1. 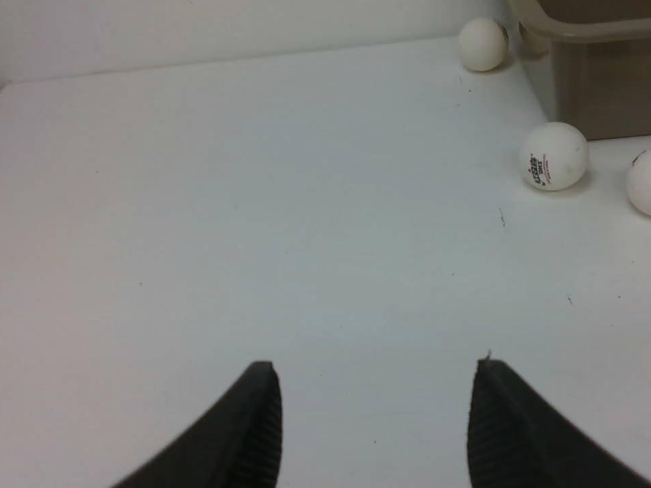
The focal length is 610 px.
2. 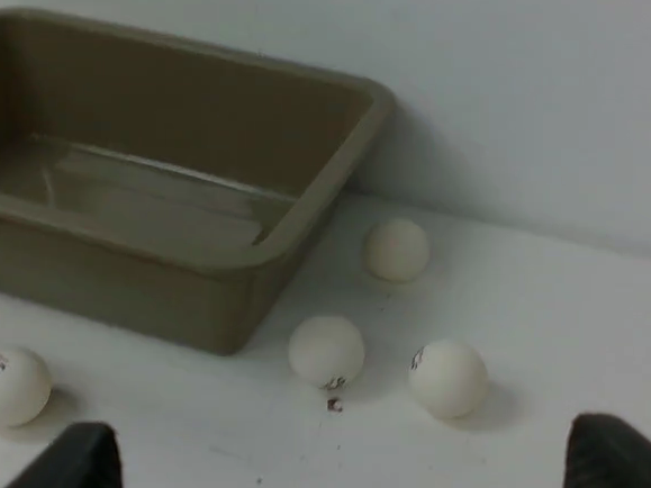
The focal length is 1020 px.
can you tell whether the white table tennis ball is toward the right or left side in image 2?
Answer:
right
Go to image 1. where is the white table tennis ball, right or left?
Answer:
right
